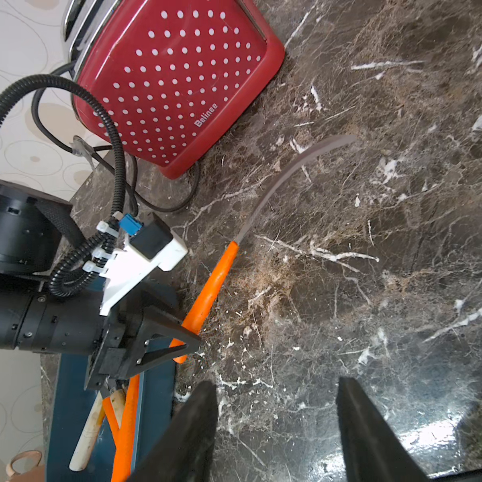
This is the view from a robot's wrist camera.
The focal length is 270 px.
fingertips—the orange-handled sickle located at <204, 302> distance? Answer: The orange-handled sickle located at <204, 302> is 23.4 cm away.
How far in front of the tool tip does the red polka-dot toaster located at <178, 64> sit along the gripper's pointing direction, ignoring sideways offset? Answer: That'd be 32.2 cm.
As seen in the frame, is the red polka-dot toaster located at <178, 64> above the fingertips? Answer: Yes.
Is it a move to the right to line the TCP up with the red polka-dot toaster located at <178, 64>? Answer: No
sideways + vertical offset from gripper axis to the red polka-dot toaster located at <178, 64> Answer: Aligning the claw with the red polka-dot toaster located at <178, 64> in the end effector's frame takes 12.6 cm to the left and 12.0 cm up.
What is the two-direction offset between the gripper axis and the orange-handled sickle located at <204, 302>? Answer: The in-plane displacement from the gripper axis to the orange-handled sickle located at <204, 302> amounts to 8.7 cm to the left and 11.3 cm down.
